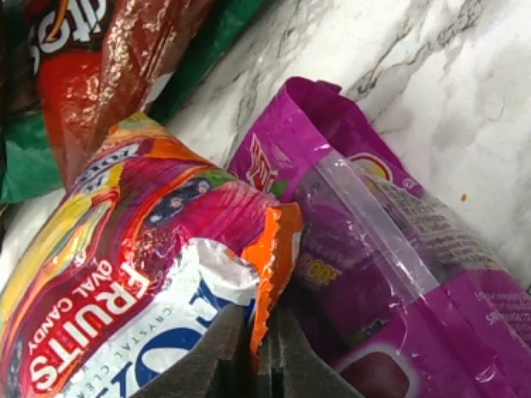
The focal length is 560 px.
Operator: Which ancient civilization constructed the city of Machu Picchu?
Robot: The Inca civilization
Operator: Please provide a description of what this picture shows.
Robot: The picture shows several colorful, shiny snack and candy packets lying on a white marble-patterned surface, with dark gripper fingers at the bottom edge.
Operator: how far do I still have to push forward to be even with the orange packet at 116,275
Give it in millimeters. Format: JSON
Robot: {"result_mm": 17}
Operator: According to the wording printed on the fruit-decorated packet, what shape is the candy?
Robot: The candy is described as oval.
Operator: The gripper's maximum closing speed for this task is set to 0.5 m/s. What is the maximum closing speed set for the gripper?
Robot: The maximum closing speed is set to 0.5 m/s.
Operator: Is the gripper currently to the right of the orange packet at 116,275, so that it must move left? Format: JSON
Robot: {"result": true}
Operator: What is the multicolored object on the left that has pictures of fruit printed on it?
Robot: A packet of fruit candy
